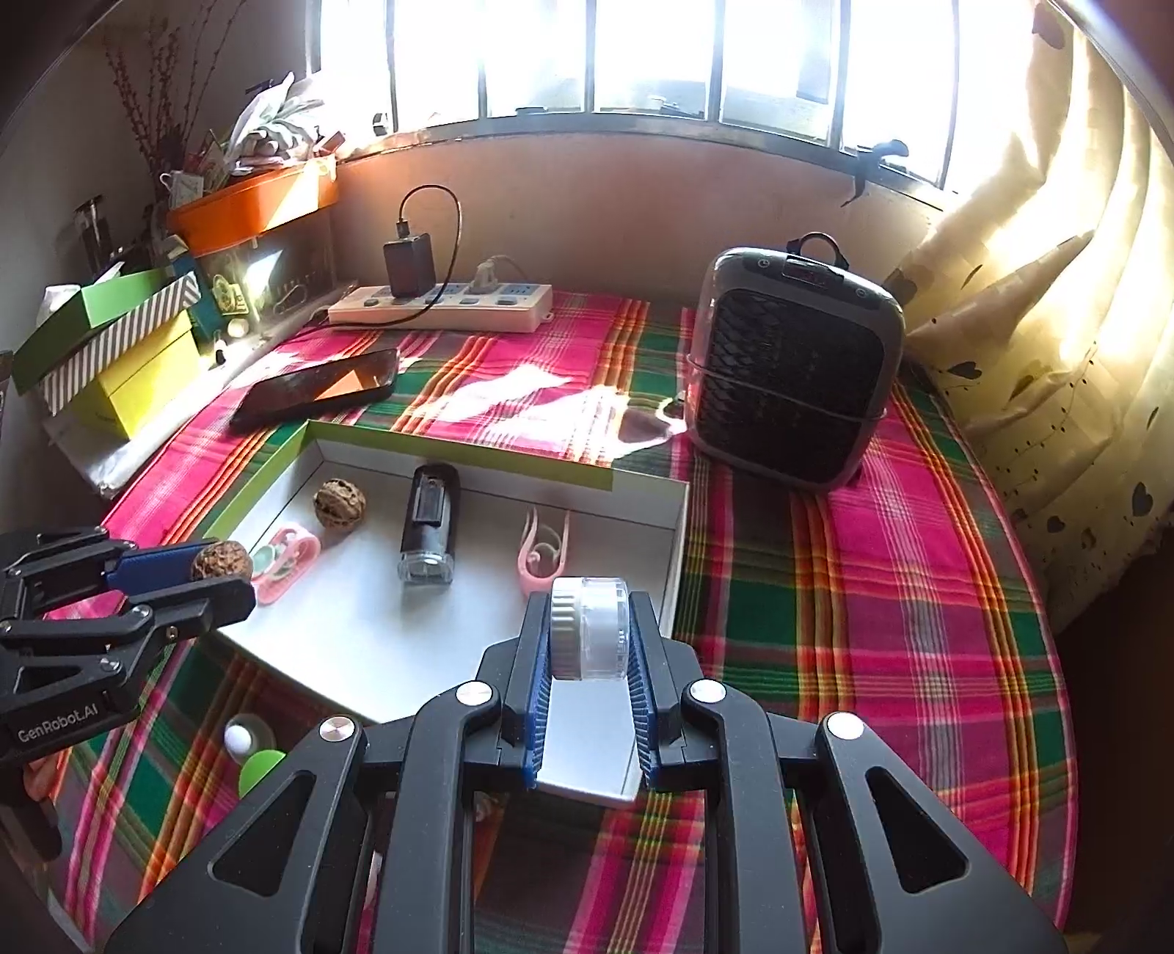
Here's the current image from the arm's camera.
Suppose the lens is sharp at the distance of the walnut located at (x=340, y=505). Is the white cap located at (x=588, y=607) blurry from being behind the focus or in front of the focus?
in front of the focus
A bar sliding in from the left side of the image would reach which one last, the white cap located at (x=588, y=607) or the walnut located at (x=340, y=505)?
the white cap
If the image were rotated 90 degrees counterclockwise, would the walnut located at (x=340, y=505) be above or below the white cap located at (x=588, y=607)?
below
